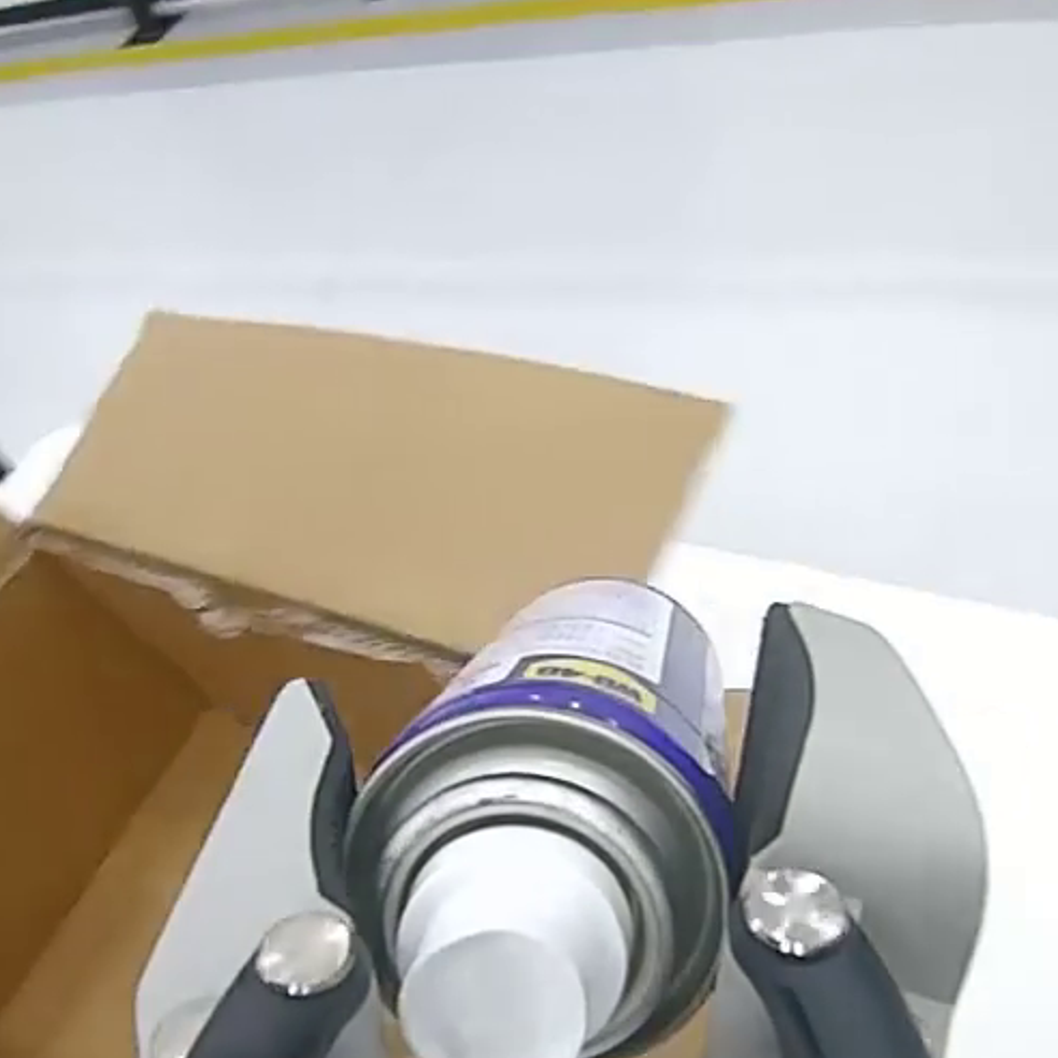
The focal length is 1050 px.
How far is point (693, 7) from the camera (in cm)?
204.6
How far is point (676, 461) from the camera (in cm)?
36.5
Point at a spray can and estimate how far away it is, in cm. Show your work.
Pixel: (583, 742)
Edge pixels: (345, 859), (733, 824)
Span in the image = √((733 - 345)² + (859 - 824)²) = 390 px
True span ≈ 3.8 cm
Depth = focal length × true span / span in the image = 1050 × 3.8 / 390 = 10.2 cm
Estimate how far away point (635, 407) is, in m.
0.381
